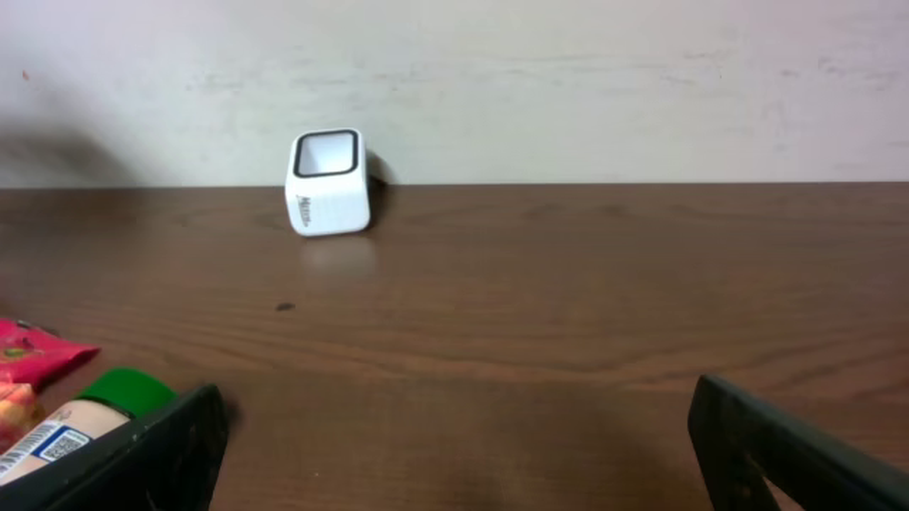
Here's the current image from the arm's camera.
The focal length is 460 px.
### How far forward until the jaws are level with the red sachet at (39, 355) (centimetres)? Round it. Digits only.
21

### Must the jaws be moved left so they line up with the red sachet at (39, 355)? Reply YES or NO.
YES

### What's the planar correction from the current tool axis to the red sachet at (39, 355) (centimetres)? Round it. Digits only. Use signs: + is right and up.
-31, -14

